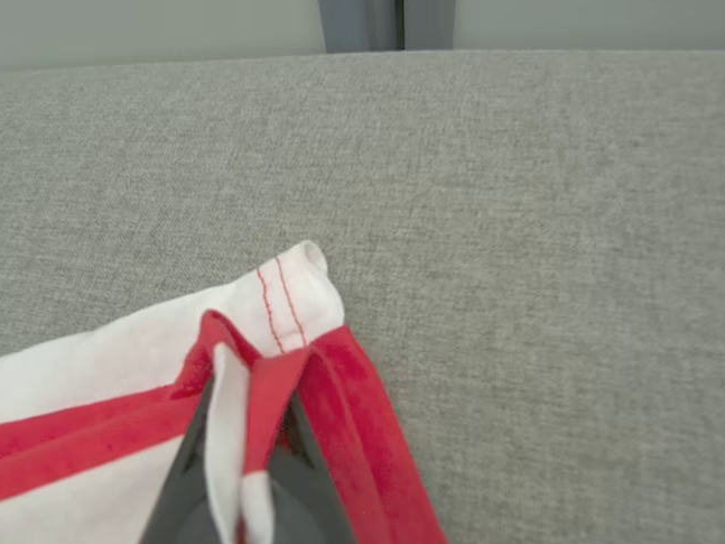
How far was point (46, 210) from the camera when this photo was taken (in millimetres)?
179

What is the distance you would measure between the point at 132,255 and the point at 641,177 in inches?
5.65

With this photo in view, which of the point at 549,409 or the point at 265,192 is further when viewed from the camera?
the point at 265,192

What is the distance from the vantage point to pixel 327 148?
18.0 centimetres

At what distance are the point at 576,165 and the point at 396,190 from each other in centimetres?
4.8

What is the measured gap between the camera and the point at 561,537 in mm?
127

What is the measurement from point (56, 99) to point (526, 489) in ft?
0.710

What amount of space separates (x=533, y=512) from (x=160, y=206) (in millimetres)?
135

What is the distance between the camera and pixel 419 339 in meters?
0.152

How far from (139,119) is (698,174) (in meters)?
0.173

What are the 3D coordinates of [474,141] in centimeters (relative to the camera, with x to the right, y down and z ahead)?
(3.1, -3.7, 17.2)

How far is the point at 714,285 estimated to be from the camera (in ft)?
0.523

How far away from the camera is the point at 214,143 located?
18.8cm

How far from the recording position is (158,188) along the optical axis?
0.597 ft

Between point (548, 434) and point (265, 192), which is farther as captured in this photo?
point (265, 192)

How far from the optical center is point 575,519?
0.130 metres

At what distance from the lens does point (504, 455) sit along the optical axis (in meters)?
0.136

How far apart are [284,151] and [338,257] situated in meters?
0.044

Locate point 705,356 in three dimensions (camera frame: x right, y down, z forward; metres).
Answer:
(0.080, 0.020, 0.151)

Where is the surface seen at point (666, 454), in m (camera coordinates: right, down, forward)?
(0.066, 0.041, 0.138)
